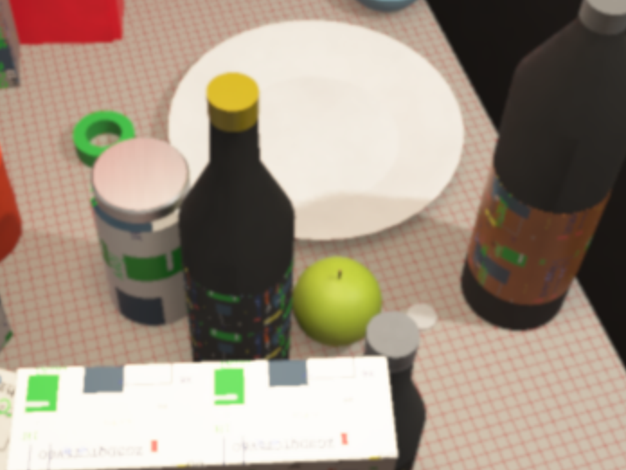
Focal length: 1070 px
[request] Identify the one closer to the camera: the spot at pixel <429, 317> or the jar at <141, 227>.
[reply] jar at <141, 227>
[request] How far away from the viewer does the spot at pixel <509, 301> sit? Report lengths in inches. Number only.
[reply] 32.9
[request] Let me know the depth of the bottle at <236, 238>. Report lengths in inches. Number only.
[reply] 26.0
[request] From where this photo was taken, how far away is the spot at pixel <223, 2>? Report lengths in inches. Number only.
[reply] 42.9
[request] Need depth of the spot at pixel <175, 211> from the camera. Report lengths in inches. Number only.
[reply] 29.8
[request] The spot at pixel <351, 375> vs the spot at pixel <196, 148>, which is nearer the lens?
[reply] spot at pixel <351, 375>
